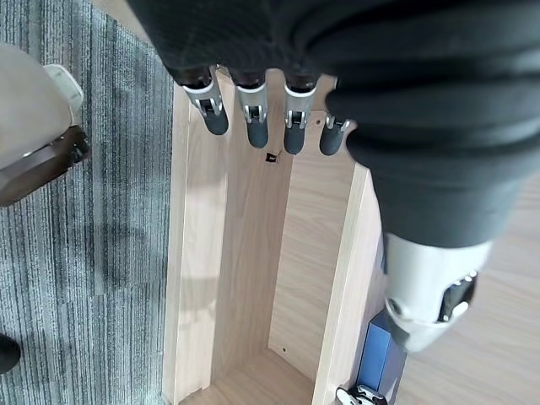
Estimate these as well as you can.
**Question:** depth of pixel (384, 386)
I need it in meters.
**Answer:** 0.460 meters

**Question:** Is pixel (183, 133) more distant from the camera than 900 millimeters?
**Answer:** no

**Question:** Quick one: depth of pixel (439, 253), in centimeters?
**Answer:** 6.2 centimeters

